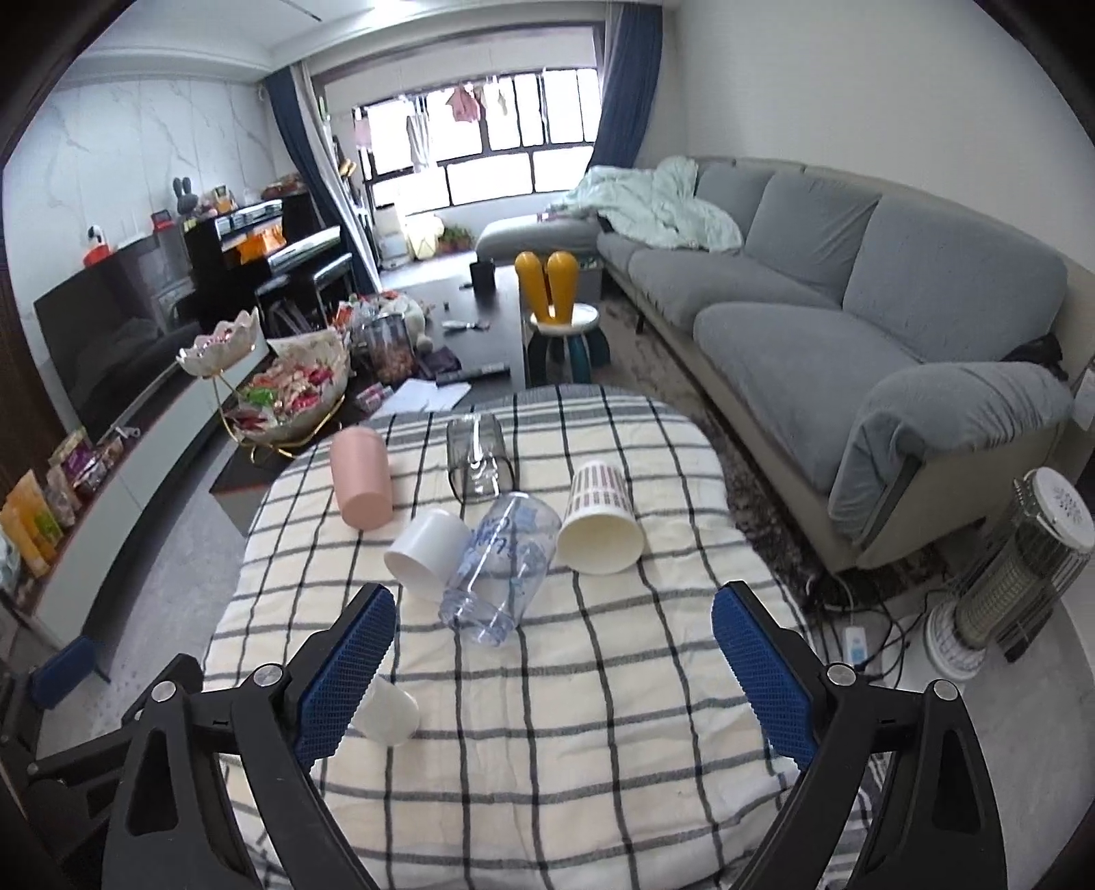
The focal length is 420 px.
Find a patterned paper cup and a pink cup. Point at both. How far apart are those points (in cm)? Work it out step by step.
Patterned paper cup: pixel (602, 539), depth ≈ 34.4 cm
Pink cup: pixel (359, 455), depth ≈ 43.2 cm
Offset in the image plane ≈ 26.6 cm
Depth offset = 43.2 - 34.4 = 8.8 cm
Distance = √(offset in the image plane² + depth offset²) = √(26.6² + 8.8²) = 28.0 cm
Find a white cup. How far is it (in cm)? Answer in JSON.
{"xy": [423, 557], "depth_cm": 32.3}
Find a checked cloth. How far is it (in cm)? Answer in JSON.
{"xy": [599, 752], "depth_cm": 24.8}
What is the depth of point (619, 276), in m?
1.959
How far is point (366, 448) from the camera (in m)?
0.442
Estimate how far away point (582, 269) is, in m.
2.183
